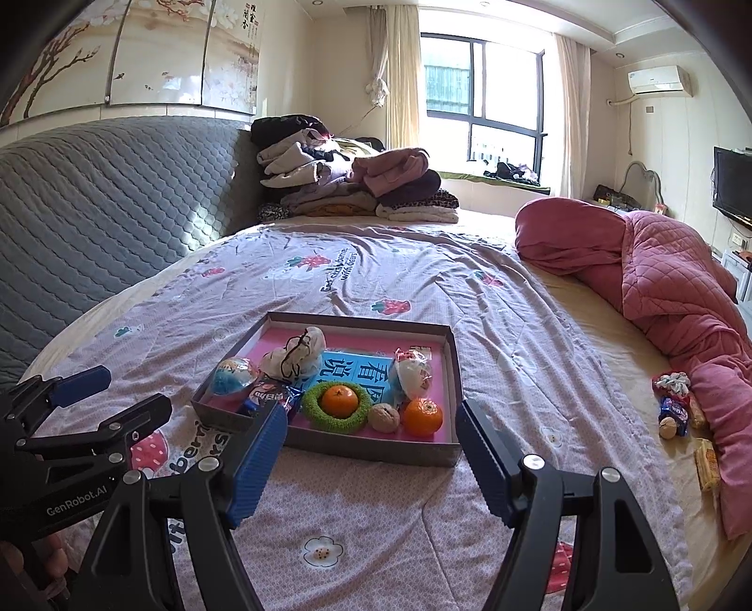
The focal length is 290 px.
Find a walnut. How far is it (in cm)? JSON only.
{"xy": [383, 416], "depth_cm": 28.1}
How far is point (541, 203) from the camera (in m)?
0.75
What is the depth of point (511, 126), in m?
2.56
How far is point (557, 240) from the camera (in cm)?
70.9
